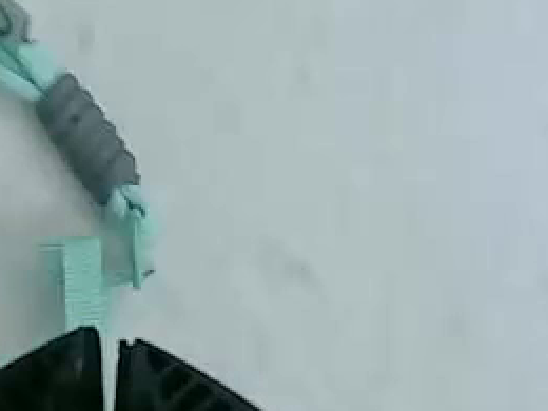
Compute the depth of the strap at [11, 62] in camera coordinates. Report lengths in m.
It's roughly 0.257 m from the lens.
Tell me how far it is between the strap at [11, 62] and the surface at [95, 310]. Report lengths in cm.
I'd say 7.3 cm.
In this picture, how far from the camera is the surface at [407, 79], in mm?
Around 267 mm.
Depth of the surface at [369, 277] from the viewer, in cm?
Estimated at 26.4 cm.
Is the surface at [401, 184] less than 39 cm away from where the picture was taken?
yes
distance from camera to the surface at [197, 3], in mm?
It's about 262 mm away.
